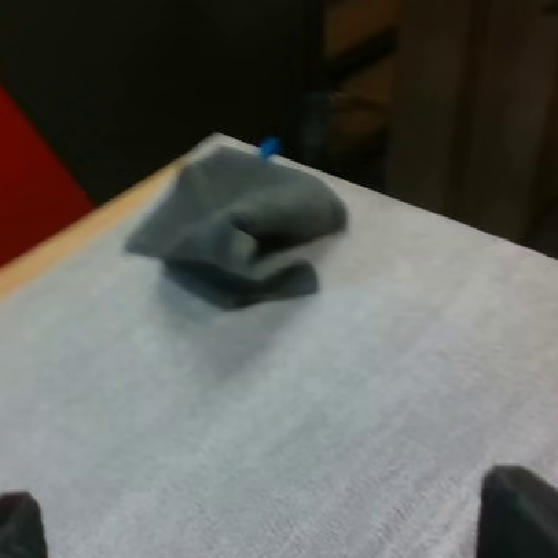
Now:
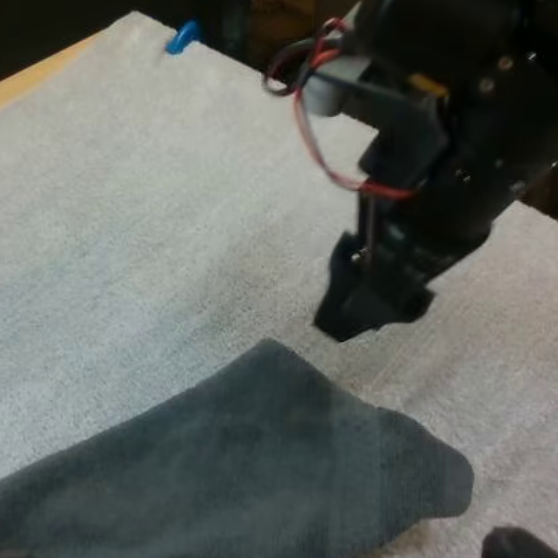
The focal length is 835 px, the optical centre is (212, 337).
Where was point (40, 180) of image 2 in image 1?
[138, 299]
